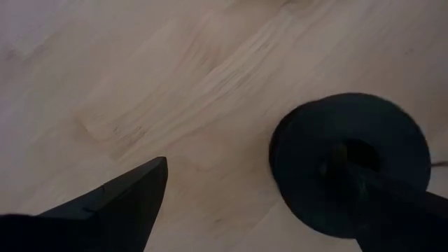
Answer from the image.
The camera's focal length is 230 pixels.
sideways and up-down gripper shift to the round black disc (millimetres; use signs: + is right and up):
+54, +21
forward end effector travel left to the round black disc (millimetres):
8
